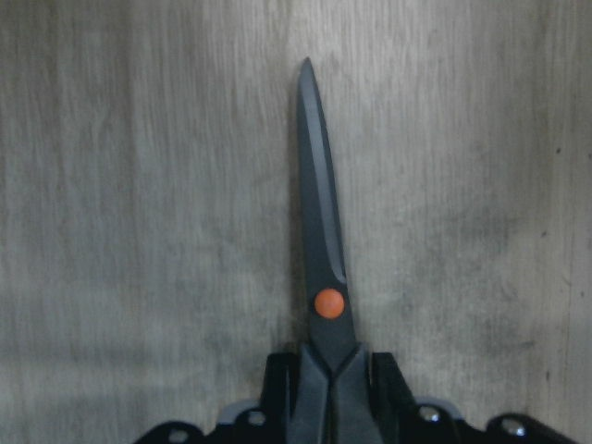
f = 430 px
The camera is separated from the surface at (x=272, y=287) by 15.0 cm.
From the surface at (x=505, y=206) to the surface at (x=352, y=85) it is 6.9 cm.
Taking depth into account, the surface at (x=272, y=287) and the surface at (x=531, y=286) are 9.5 cm apart.
In this image, the depth of the surface at (x=531, y=286) is roughly 15.8 cm.
The 3D distance between the surface at (x=395, y=349) and the surface at (x=165, y=104) comes to 11.7 cm.
Judging by eye, the surface at (x=395, y=349) is 15.6 cm from the camera.
The camera is separated from the surface at (x=452, y=359) by 15.9 cm.
The distance from the camera to the surface at (x=165, y=104) is 13.9 cm.
